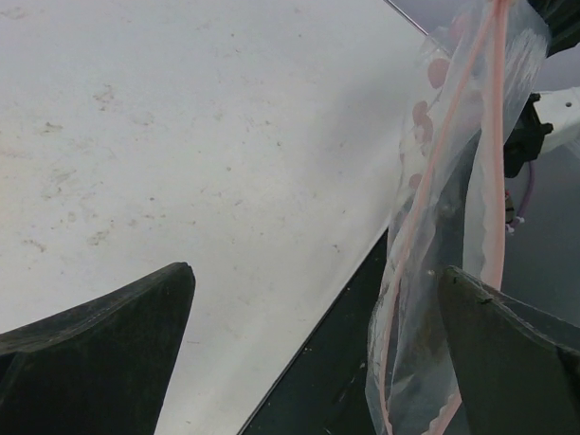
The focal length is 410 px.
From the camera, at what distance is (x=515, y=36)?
0.787ft

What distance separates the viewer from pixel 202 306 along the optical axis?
420 millimetres

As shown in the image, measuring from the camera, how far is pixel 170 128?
49.7 cm

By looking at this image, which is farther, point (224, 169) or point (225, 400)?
point (224, 169)

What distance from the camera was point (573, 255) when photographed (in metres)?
0.615

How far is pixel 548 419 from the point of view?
0.069 meters

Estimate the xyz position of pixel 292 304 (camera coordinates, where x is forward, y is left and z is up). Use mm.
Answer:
(448, -4, -95)

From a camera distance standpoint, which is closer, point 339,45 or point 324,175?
point 324,175

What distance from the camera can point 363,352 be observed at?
1.457 ft

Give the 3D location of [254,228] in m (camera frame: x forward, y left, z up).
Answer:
(0.474, 0.039, -0.013)

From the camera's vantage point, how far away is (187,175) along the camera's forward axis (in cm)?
47.7

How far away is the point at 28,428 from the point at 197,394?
33.9cm

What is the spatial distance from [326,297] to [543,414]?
1.300 ft

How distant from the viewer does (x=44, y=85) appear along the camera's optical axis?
1.553 feet

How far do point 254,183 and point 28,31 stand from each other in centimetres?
30.6

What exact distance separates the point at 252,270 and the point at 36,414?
1.240 feet

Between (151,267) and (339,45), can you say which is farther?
(339,45)

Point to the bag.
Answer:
(441,211)
